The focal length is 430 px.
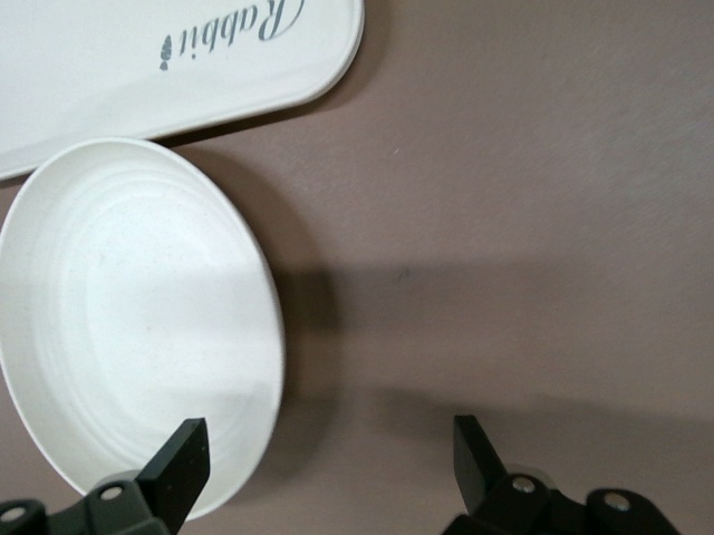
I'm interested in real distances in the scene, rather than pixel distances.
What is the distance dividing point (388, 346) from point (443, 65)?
0.121m

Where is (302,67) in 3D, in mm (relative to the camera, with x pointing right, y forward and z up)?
(-25, 192, 90)

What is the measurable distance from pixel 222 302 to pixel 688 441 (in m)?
0.206

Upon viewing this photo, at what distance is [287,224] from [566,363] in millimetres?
135

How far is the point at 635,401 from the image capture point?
0.524ft

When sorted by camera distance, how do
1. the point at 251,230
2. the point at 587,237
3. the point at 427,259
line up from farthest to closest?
1. the point at 251,230
2. the point at 427,259
3. the point at 587,237

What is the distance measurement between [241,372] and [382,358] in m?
0.076

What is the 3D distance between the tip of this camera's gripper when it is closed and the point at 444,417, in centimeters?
5.3

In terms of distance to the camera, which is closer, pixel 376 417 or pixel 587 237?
pixel 587 237

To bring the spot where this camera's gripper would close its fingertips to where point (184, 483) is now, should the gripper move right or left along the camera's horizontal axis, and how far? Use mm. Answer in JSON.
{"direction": "left", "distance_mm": 42}

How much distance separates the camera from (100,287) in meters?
0.256

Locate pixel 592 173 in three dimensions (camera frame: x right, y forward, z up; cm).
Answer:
(8.6, 15.8, 3.5)

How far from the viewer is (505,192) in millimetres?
170

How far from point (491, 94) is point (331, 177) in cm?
7.5

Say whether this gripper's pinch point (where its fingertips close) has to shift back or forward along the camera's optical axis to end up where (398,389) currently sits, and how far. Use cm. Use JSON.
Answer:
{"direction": "forward", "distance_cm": 3.0}

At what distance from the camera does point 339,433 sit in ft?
0.680

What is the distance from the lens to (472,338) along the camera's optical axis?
7.07 inches

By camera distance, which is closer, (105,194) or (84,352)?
(105,194)

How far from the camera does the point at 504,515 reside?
9.4 centimetres

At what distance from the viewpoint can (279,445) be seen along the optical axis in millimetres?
221

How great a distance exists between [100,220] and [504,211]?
0.222 meters

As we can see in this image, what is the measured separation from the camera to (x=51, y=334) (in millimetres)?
271

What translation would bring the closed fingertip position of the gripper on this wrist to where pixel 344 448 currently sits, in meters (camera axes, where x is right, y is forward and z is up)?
(0.003, 0.043, -0.027)

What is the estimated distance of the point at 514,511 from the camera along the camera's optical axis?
0.095m

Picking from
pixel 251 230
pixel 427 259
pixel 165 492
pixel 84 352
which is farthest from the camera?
pixel 84 352

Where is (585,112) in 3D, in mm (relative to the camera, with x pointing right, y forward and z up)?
(83, 157, 58)

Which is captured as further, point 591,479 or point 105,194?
point 105,194
